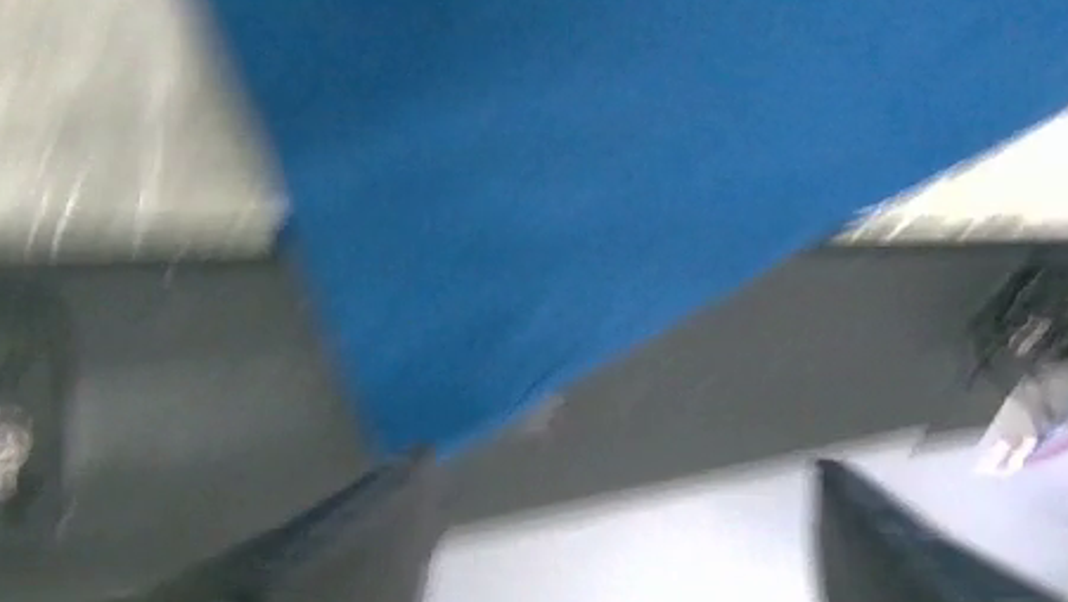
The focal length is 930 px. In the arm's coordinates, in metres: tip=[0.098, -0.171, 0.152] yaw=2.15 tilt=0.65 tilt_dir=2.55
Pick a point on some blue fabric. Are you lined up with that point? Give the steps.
Blue fabric: pixel (581, 50)
Spot straight below the gripper: (335, 164)
Offset right in the picture ≈ 0.073 m
Offset up in the picture ≈ 0.017 m
Picture right, in the arm's axes = (cos(yaw), sin(yaw)) = (cos(2.15), sin(2.15)) = (-0.547, 0.837)
Picture up, in the arm's axes = (-sin(yaw), cos(yaw)) = (-0.837, -0.547)
Move = offset right × picture right + offset up × picture up = 0.073 × (-0.547, 0.837) + 0.017 × (-0.837, -0.547) = (-0.054, 0.052) m
Target = tip + move = (0.098, -0.171) + (-0.054, 0.052) = (0.044, -0.119) m
Distance to move = √((-0.054)² + 0.052²) = 0.075 m
Lined up (within 0.02 m)? 0.075 ≥ 0.02, so no
